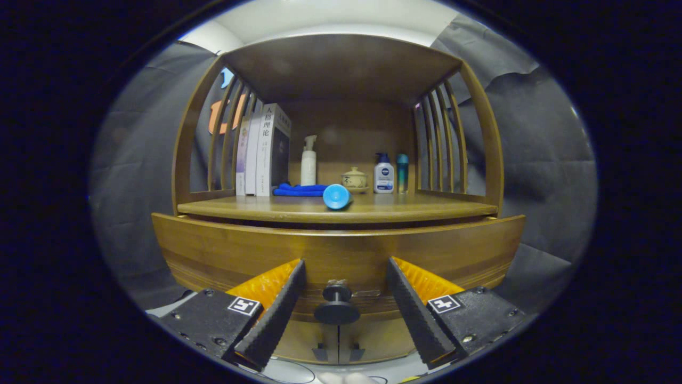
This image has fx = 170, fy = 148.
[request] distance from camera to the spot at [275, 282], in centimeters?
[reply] 10.0 cm.
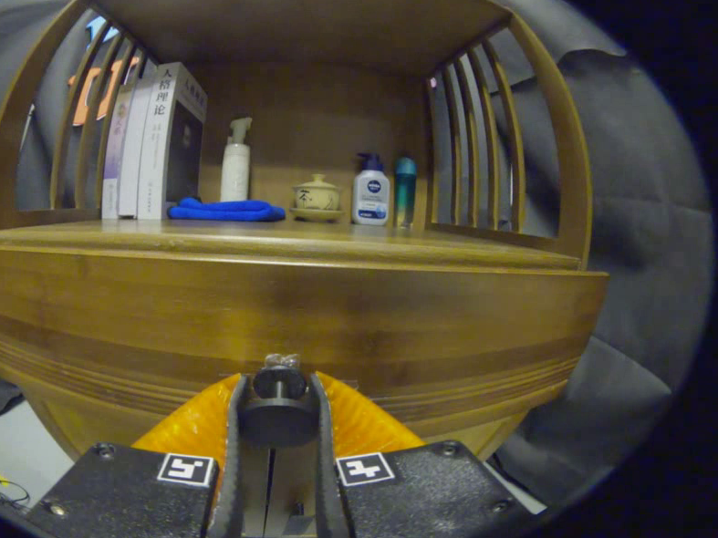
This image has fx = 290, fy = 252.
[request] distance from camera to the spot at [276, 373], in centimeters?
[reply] 12.5 cm.
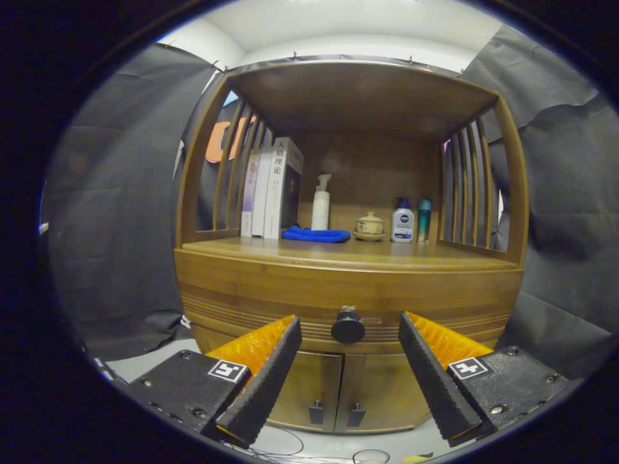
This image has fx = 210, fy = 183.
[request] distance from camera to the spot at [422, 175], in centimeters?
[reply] 53.4 cm.
